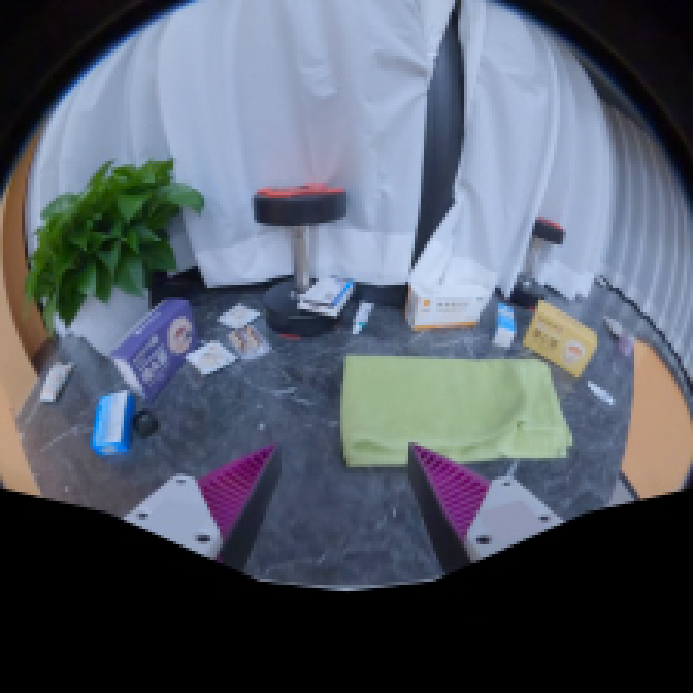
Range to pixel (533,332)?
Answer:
48.5 centimeters.
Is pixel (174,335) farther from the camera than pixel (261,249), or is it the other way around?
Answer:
Pixel (261,249).
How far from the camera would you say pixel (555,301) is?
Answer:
70.8 centimeters.
